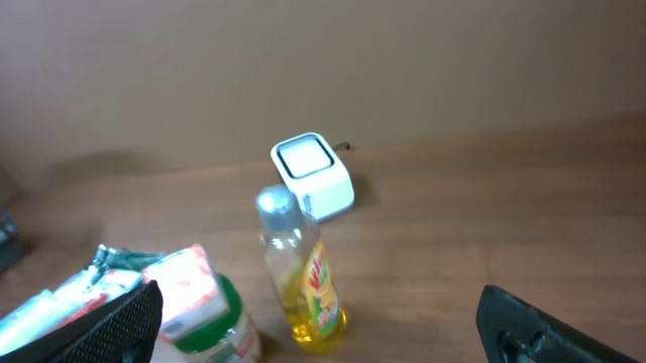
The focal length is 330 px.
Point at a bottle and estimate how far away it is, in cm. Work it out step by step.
Pixel: (290, 238)
Endpoints: (271, 277), (327, 260)
Size in pixels = sqrt((327 - 271)^2 + (277 - 260)^2) = 59 px
Actual size: about 4.8 cm
Depth = focal length * actual size / size in pixels = 330 * 4.8 / 59 = 26.8 cm
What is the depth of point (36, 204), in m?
0.790
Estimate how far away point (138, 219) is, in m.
0.609
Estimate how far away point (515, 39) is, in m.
0.500
